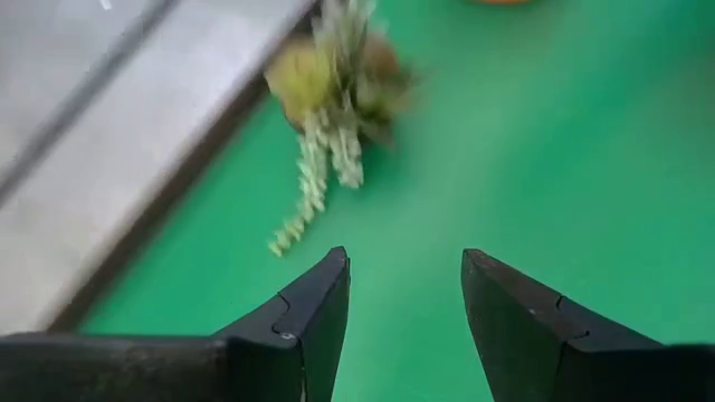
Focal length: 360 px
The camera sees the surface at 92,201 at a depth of 132 centimeters.
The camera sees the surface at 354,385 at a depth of 30 centimeters.
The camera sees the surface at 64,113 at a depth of 145 centimeters.
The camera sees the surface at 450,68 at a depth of 37 centimeters.
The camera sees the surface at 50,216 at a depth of 132 centimeters.
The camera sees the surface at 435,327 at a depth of 31 centimeters.
